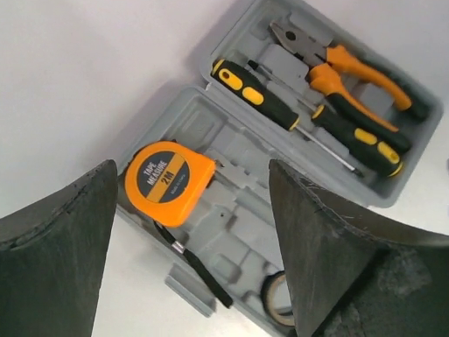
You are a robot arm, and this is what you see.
Left or right: which way does the screwdriver seen at <241, 82> travel to reach the pliers seen at <328, 61> in this shot?
Right
Which is it in the photo: is the pliers seen at <328, 61> to the left or to the right of the tool case seen at <228, 229>?
Right
With the tape measure seen at <169, 175> as reference, answer right or left: where is the screwdriver seen at <241, 82> in the image?
Right
Is the width of the tape measure seen at <169, 175> small enough for fingers that open to 9 centimeters?
Yes
Should the tool case seen at <228, 229> go down or up in the frame in order to reach the tape measure seen at <169, 175>?
Up
On screen, is the tape measure seen at <169, 175> positioned down or up compared with the pliers seen at <328, 61>?
Down
Image-space vertical direction needed to move the tool case seen at <228, 229> onto the screwdriver seen at <241, 82>: up or down?
Up
